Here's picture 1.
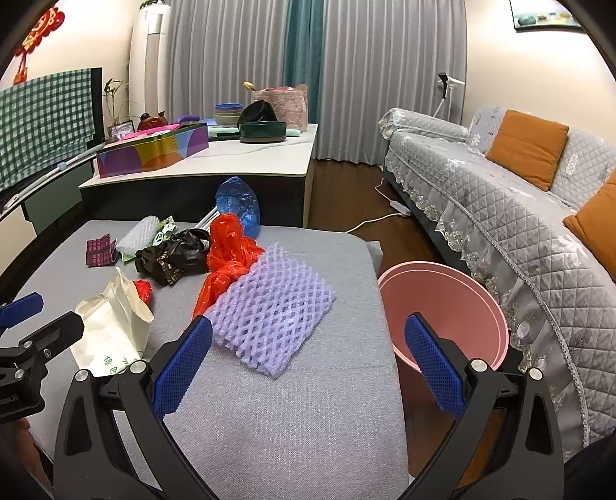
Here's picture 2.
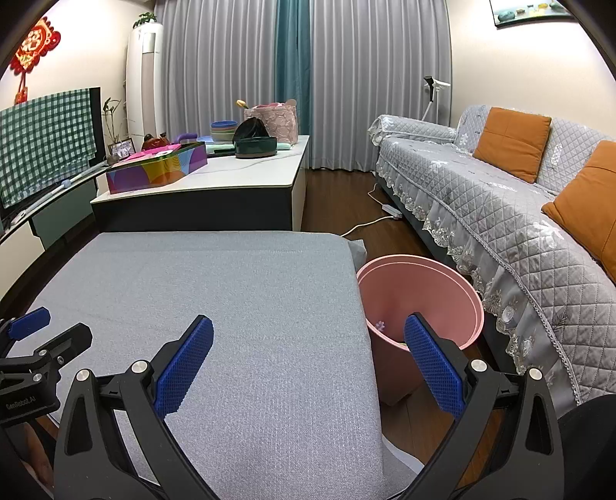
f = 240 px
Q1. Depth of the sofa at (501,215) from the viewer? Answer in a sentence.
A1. I'd say 17.5 inches.

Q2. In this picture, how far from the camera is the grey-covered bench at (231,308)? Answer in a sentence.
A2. The camera is 11.9 inches from the grey-covered bench at (231,308).

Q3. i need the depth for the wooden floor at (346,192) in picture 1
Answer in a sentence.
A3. The camera is 57.3 inches from the wooden floor at (346,192) in picture 1.

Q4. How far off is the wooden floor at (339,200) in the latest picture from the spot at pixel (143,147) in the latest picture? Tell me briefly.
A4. Best guess: 47.8 inches.

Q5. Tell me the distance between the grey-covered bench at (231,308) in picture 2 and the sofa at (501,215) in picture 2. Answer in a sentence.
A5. They're about 24.9 inches apart.

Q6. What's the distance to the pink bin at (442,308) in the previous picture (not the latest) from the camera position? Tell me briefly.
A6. Roughly 16.4 inches.

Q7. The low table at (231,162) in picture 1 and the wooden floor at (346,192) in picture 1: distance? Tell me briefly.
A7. Around 44.3 inches.

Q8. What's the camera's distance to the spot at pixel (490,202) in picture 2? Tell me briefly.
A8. Depth: 19.2 inches.

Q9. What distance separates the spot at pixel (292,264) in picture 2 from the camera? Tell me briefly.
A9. 15.3 inches.

